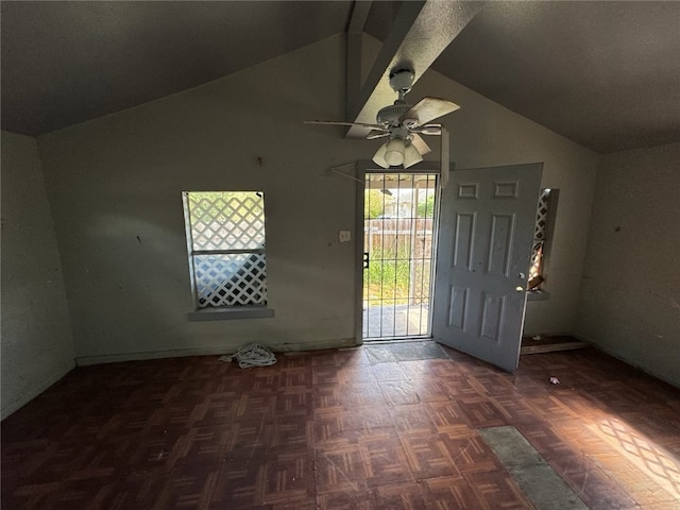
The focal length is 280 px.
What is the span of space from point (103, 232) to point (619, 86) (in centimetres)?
443

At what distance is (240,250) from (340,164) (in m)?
1.36

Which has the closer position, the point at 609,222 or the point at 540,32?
the point at 540,32

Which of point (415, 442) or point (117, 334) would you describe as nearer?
point (415, 442)

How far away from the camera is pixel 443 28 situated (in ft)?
4.18

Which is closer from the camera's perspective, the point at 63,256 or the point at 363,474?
the point at 363,474

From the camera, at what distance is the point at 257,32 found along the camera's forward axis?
215cm

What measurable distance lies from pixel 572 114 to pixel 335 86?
7.30 ft

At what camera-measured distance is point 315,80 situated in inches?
107

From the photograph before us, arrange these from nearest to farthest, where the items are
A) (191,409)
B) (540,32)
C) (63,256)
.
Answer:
1. (540,32)
2. (191,409)
3. (63,256)

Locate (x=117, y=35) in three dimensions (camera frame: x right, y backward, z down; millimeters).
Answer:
(-1292, -1653, -1274)

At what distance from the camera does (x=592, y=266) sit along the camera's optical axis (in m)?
3.30

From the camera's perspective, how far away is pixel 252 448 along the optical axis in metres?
1.88

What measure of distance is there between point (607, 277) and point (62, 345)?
560cm

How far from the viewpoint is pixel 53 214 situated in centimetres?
257

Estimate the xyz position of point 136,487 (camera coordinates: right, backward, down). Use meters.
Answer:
(-1.17, -1.63, 1.33)

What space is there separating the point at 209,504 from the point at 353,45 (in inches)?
140

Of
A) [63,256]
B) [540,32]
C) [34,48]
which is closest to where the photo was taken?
[34,48]

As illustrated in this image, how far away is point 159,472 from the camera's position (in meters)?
1.72

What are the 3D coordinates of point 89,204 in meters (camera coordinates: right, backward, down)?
(-2.29, -2.60, -0.46)

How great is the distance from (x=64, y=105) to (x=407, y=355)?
3631mm

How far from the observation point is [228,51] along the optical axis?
2238mm

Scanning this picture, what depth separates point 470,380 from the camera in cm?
260
